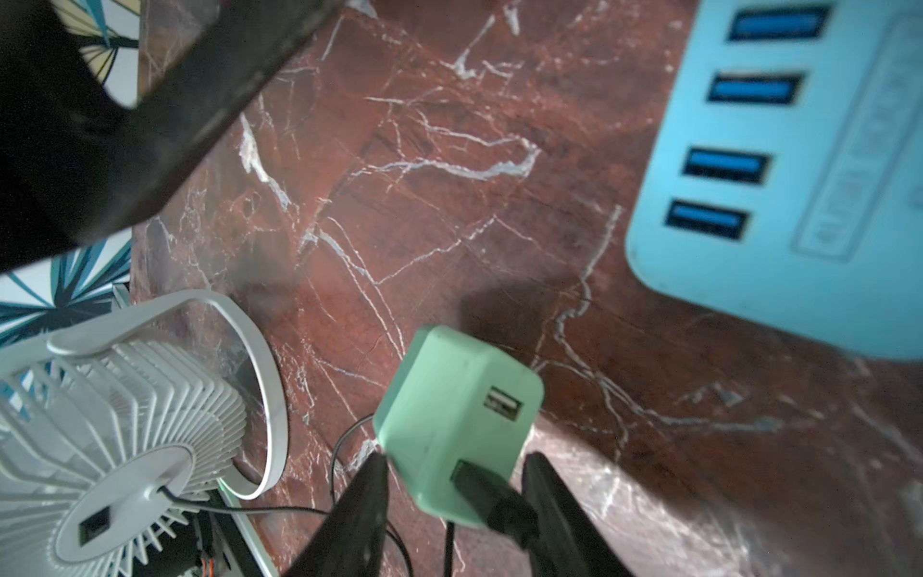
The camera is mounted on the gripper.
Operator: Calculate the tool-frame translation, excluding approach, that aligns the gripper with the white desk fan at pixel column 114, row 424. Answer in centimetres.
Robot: 15.8 cm left and 3.2 cm down
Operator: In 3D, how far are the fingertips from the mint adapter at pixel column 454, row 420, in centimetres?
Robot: roughly 1.9 cm
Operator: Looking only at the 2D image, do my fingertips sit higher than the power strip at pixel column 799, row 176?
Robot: no
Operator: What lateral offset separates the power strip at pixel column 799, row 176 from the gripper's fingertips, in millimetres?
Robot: 58 mm right
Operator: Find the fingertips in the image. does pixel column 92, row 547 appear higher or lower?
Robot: lower
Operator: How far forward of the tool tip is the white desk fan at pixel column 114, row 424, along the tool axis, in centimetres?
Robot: roughly 4.2 cm
